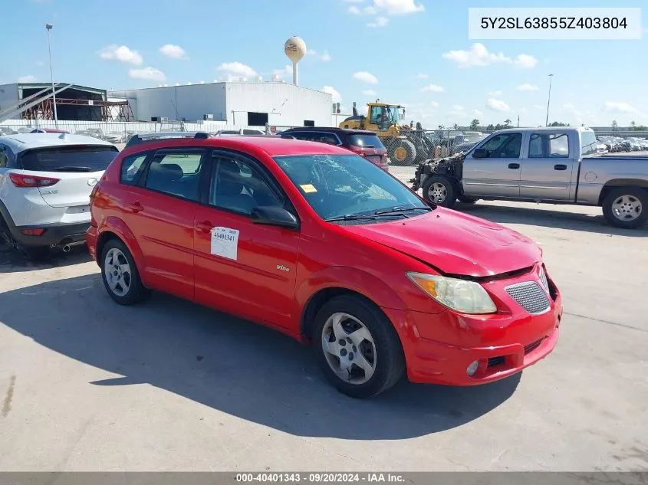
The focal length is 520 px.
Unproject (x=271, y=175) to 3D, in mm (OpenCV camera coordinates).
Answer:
(-406, -512, 4012)

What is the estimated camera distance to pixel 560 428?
10.6ft

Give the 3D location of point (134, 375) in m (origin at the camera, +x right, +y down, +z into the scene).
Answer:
(-1.41, 0.99, 3.89)

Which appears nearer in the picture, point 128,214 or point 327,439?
point 327,439

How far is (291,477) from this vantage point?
2756 mm

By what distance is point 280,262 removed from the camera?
149 inches

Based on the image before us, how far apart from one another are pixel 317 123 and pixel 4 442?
198 ft

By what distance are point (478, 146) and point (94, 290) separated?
28.1 feet

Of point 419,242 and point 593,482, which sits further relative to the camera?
point 419,242

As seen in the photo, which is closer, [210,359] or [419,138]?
[210,359]

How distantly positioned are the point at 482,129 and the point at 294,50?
2629 cm

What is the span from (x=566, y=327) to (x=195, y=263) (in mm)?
3426

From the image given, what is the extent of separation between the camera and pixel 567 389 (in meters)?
3.72

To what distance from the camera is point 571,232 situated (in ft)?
30.9

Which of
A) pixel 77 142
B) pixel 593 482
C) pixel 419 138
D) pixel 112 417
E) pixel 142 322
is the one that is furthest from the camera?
pixel 419 138

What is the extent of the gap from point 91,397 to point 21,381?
648 mm

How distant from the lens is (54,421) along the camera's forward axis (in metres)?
3.28

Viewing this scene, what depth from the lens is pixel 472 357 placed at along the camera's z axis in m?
3.12

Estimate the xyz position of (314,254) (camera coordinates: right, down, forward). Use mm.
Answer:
(-68, 84, 3578)

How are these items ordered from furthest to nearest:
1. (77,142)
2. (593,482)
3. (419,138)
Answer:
(419,138) > (77,142) > (593,482)

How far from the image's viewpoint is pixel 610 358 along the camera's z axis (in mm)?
4238

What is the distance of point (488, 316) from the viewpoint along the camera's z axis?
10.4 feet

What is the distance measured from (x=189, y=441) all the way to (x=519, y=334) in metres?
2.10
